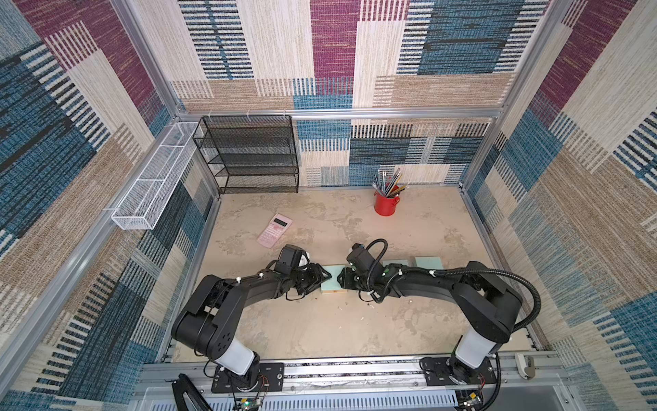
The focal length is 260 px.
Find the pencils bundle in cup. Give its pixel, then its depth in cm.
(389, 187), 109.0 cm
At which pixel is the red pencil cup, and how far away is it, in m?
(385, 206), 1.112 m
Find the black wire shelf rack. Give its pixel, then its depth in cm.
(245, 152), 110.1 cm
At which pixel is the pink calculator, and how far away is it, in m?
(279, 224), 1.081 m
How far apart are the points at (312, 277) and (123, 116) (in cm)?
70.4
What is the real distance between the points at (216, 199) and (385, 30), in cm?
98.6
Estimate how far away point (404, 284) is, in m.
0.610
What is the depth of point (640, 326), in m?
0.564
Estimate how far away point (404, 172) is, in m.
1.220
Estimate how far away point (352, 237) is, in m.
1.060
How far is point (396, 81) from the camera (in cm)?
88.9
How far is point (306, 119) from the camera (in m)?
1.002
